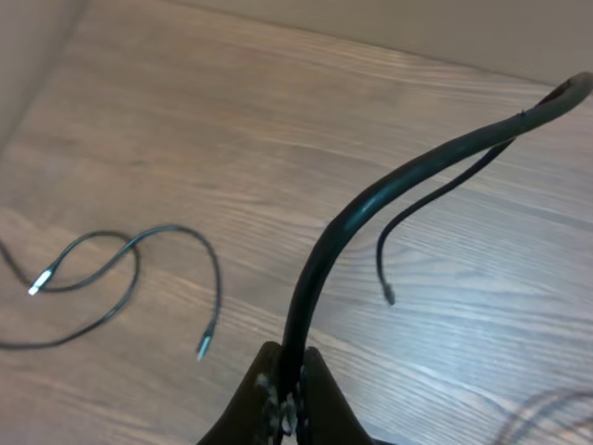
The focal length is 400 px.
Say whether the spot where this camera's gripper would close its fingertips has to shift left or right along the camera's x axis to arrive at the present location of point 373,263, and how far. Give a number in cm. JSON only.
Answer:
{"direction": "right", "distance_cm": 8.9}

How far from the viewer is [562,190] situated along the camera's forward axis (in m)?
0.456

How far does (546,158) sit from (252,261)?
367mm

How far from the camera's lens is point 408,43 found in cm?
51.3

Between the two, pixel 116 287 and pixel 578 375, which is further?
pixel 116 287

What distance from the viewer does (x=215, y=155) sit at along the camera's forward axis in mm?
523

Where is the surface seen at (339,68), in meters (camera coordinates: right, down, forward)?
(0.057, -0.205, 0.535)

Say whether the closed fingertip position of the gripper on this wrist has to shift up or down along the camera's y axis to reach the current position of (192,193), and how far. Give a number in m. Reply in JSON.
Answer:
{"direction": "up", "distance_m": 0.071}

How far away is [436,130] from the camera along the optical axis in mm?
494

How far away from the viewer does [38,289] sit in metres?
0.502

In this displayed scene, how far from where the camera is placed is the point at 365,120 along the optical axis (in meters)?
0.510

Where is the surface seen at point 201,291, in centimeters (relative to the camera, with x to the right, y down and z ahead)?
(-11.2, 8.1, 47.6)

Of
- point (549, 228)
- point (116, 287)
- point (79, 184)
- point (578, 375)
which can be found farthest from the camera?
point (79, 184)

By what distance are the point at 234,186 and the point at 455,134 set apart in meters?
0.281

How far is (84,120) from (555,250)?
623 millimetres

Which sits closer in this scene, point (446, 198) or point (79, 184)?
point (446, 198)

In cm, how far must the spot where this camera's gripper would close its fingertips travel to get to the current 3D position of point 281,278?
37.6

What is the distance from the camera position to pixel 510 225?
0.453 metres

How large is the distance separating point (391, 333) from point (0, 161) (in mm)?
575

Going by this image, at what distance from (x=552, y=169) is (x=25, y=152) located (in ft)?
2.261

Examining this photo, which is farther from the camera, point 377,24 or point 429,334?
point 377,24

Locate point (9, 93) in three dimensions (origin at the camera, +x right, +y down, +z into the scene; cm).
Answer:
(-41.3, -18.5, 57.3)

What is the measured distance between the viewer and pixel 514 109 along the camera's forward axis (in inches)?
19.23

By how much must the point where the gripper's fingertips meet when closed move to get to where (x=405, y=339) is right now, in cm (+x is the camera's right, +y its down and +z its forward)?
(11.9, 9.3, 33.9)

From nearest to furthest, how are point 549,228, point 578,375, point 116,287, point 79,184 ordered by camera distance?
1. point 578,375
2. point 549,228
3. point 116,287
4. point 79,184

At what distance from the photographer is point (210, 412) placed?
1.440 ft

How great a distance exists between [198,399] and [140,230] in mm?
216
